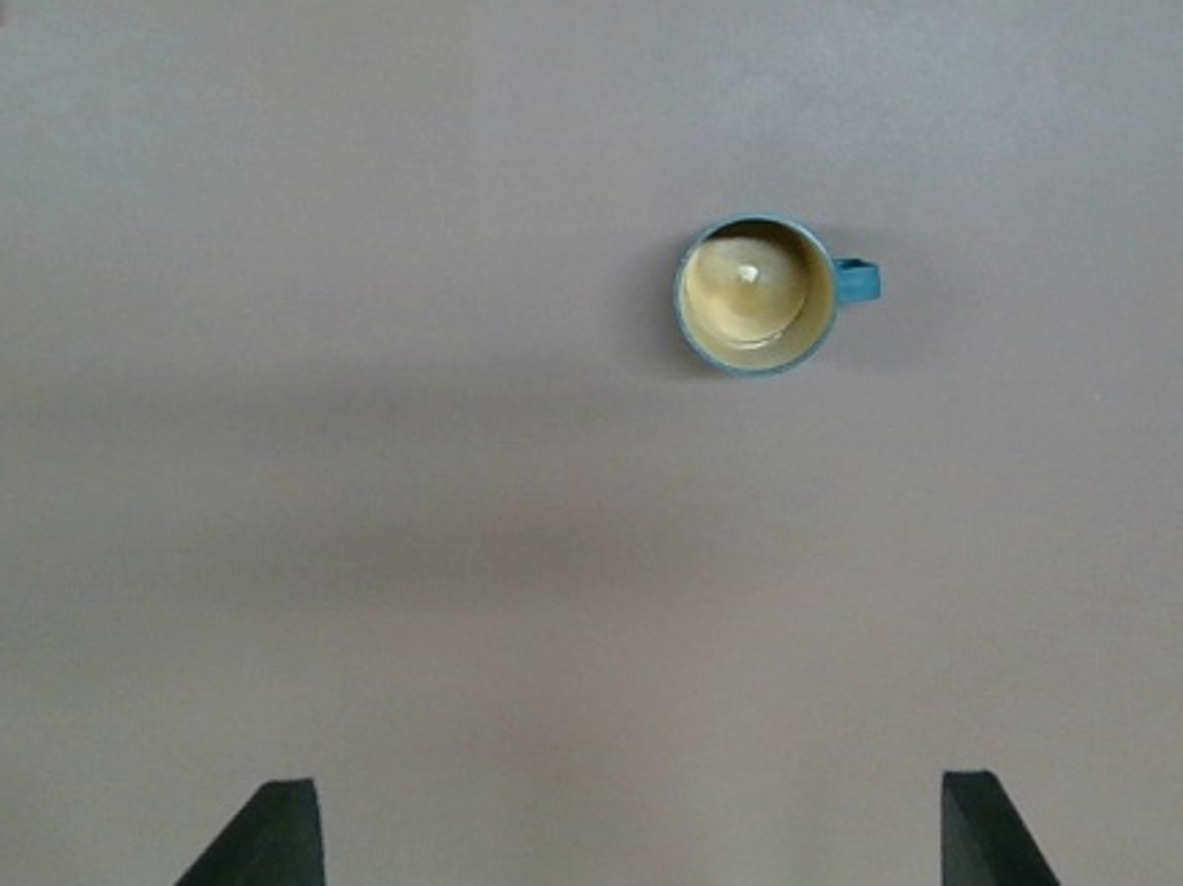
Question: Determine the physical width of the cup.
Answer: The cup: about 9 centimetres.

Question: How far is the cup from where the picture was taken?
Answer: That's 61 centimetres.

